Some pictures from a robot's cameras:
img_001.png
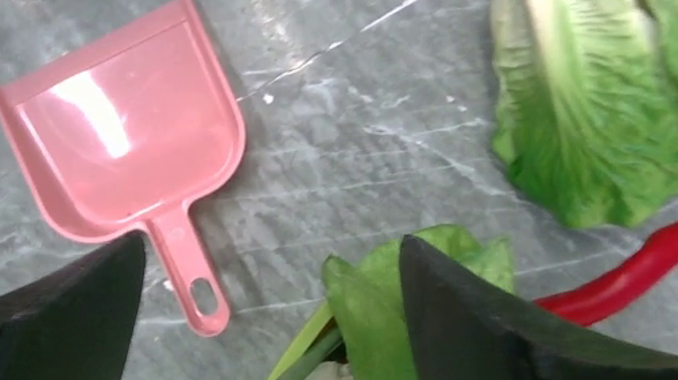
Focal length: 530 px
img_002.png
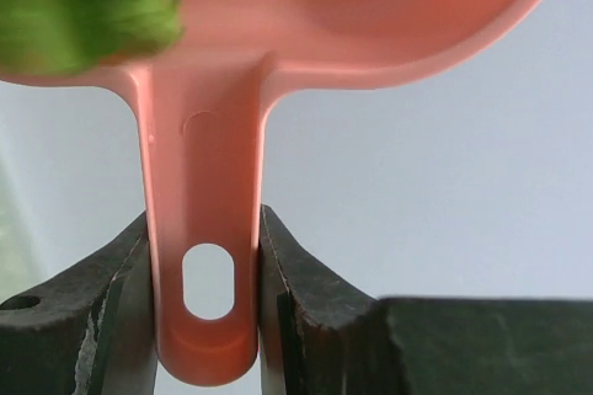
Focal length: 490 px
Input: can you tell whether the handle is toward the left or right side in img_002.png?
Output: left
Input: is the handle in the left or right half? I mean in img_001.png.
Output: left
